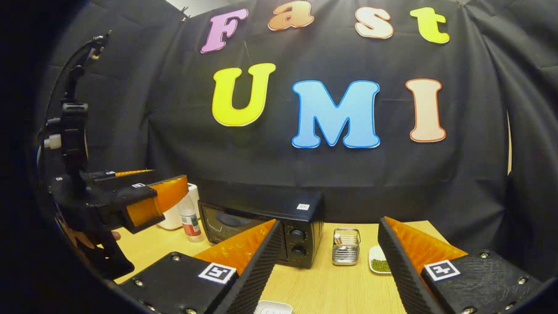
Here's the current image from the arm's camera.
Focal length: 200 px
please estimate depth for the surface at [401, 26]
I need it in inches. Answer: about 22.8 inches
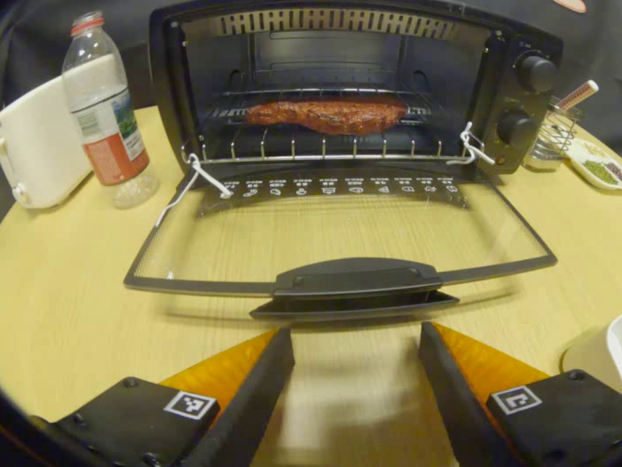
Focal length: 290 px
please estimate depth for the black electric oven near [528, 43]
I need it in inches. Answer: about 5.0 inches
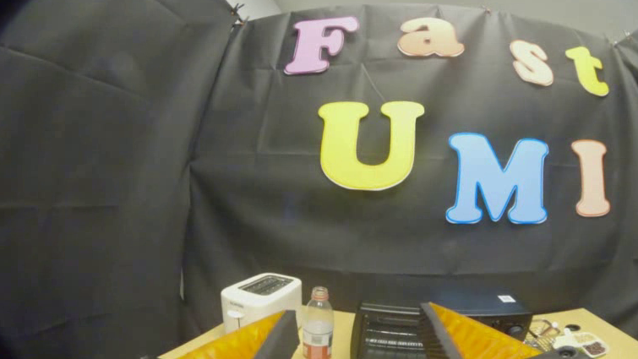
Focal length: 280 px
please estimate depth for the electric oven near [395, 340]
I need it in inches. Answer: about 19.9 inches
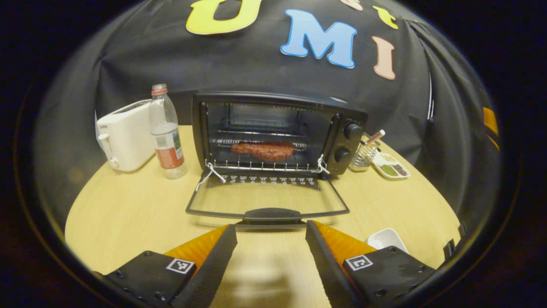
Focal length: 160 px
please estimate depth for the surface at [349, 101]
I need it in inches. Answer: about 25.1 inches
